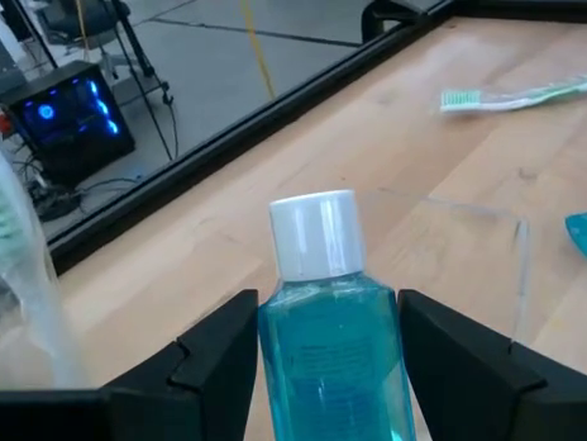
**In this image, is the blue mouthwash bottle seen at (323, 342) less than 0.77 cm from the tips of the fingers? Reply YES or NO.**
NO

